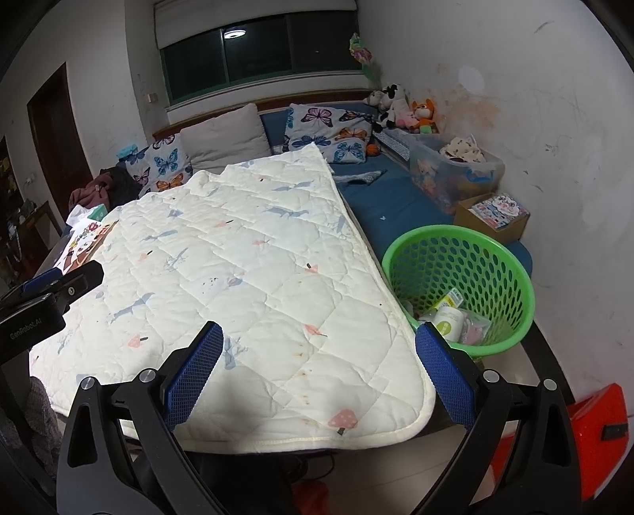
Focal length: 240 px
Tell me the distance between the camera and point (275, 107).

In this image, the depth of point (275, 107) is roughly 171 centimeters.

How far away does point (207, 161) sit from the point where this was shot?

The range from the camera to point (207, 161) is 149 centimeters.

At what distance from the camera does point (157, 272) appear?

In this image, the depth of point (157, 272) is roughly 35 centimeters.

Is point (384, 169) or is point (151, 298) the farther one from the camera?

For point (384, 169) versus point (151, 298), the deeper object is point (384, 169).

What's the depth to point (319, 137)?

The distance from the camera to point (319, 137) is 149 centimeters.

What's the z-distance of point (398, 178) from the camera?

The picture puts point (398, 178) at a depth of 124 centimeters.

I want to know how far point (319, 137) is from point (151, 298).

The actual distance between point (319, 137) and point (151, 298) is close to 148 centimeters.

